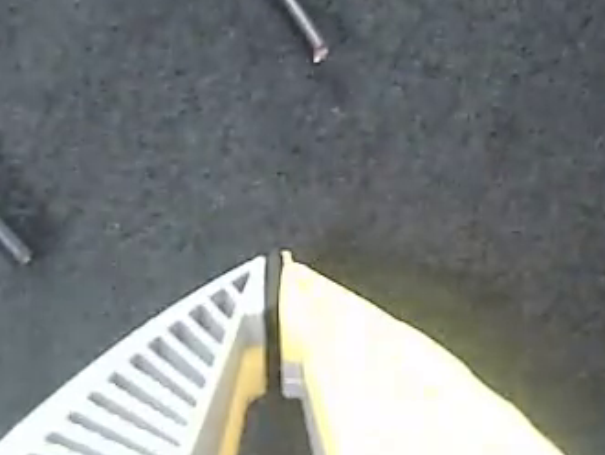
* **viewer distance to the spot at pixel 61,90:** 137 mm.
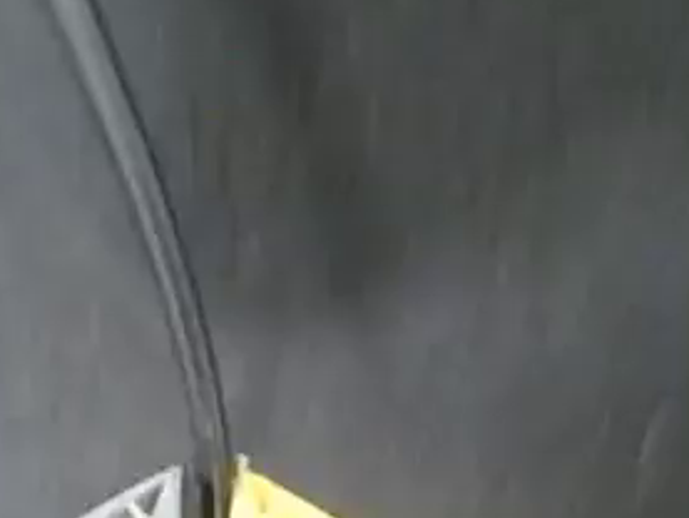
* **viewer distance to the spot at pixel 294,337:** 140 mm.
